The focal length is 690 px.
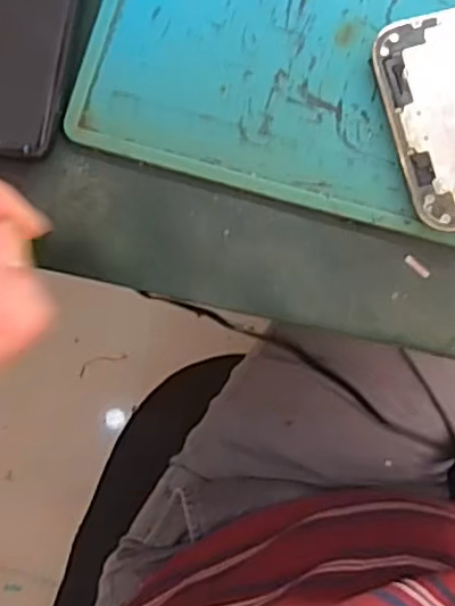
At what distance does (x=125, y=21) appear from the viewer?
249mm

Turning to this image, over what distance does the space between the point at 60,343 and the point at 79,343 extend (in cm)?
2.4

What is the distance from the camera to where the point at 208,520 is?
1.530 feet

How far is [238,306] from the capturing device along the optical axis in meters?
0.254

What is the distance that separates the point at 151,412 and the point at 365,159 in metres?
0.456

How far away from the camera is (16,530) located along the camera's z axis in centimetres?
109.7

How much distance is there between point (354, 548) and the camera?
0.387 metres

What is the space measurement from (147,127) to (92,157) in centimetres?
2.3

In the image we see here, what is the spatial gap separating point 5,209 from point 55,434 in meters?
0.900

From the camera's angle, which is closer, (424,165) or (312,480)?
(424,165)

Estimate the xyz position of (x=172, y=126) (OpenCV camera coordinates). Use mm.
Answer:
(-20, -65, 251)

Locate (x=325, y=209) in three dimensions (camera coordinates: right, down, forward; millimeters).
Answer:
(35, -34, 247)

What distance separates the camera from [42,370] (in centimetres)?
105.0

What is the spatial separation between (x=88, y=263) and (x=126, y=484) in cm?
42.9

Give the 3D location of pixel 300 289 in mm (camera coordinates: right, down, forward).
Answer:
(27, -6, 250)

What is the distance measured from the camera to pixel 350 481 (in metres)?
0.463

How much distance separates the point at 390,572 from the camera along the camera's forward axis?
35.0 centimetres

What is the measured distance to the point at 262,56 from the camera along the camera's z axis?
0.245m

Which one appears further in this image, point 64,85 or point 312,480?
point 312,480

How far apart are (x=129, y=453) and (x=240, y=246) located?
17.29 inches

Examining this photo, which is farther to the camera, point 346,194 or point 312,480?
point 312,480
